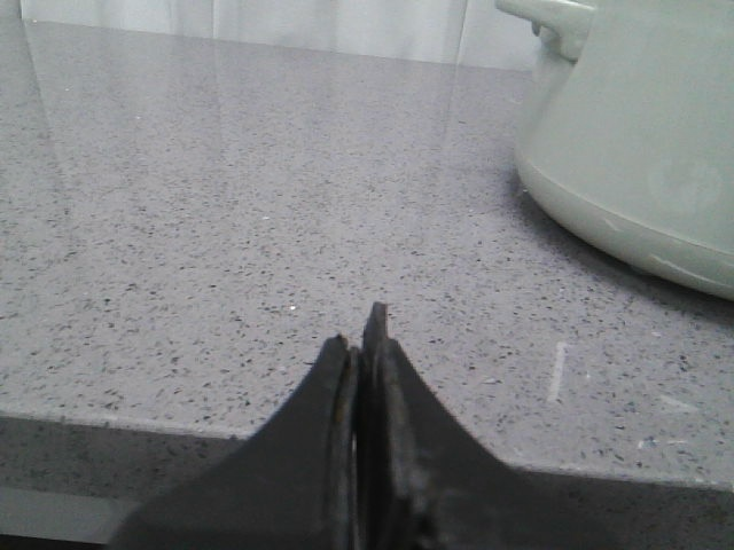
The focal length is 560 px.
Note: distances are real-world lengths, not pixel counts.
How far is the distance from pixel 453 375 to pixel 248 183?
19.7 centimetres

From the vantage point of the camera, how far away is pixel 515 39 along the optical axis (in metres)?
0.722

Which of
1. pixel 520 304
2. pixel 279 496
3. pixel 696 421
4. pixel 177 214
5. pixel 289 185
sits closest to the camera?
pixel 279 496

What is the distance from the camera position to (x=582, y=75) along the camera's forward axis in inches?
10.67

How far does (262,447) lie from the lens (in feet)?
0.241

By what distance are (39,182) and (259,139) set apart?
152 mm

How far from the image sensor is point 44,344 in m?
0.210

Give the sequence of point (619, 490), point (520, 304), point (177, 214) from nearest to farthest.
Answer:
point (619, 490)
point (520, 304)
point (177, 214)

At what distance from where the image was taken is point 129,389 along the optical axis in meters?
0.194

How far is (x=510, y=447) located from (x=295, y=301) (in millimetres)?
108

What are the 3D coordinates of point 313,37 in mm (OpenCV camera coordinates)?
(-71, -278, 739)

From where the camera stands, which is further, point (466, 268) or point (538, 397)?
point (466, 268)

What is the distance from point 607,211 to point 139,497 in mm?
229

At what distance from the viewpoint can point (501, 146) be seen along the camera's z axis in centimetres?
46.1

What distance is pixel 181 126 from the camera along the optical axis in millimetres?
437

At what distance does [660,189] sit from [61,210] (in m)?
0.297

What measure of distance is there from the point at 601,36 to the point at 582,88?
0.080 ft

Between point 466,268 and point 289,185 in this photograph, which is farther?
point 289,185

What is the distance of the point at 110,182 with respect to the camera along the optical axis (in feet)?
1.109

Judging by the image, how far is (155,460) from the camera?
0.185 meters

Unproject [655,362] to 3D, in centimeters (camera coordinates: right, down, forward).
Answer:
(11.7, 4.6, 23.0)

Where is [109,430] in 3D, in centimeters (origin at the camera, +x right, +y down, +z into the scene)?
(-8.2, 5.8, 18.1)

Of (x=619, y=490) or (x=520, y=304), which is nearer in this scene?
(x=619, y=490)
